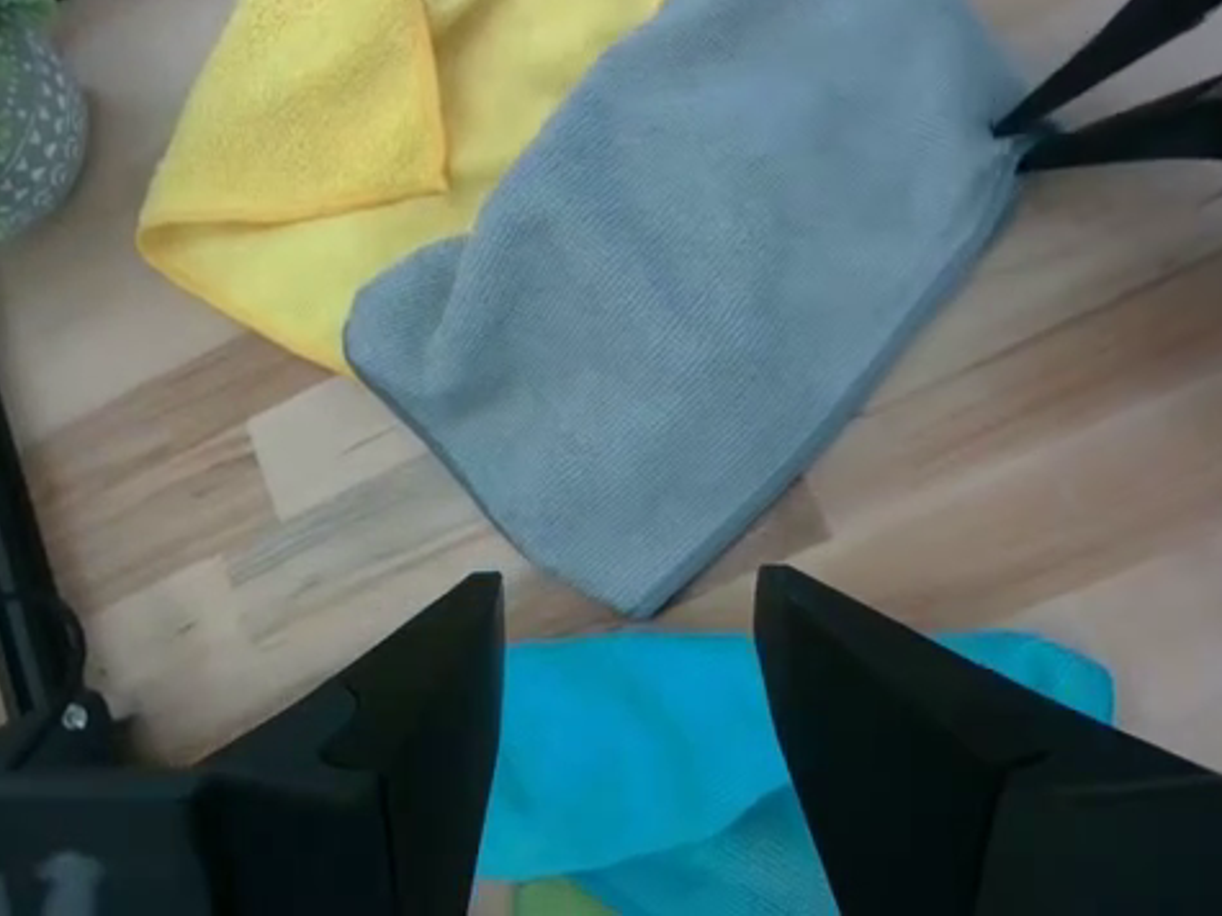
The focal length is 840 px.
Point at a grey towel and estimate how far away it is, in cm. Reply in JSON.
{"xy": [629, 348], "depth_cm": 27.5}
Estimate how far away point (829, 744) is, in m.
0.083
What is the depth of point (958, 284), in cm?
27.5
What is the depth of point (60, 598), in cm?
34.0
